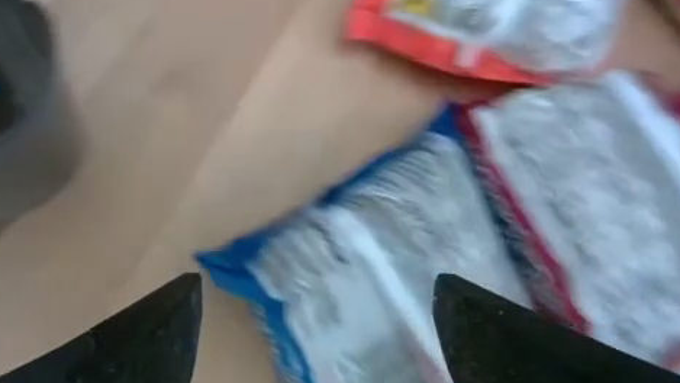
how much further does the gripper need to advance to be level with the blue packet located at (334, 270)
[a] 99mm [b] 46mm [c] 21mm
[b] 46mm
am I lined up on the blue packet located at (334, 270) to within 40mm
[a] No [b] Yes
[b] Yes
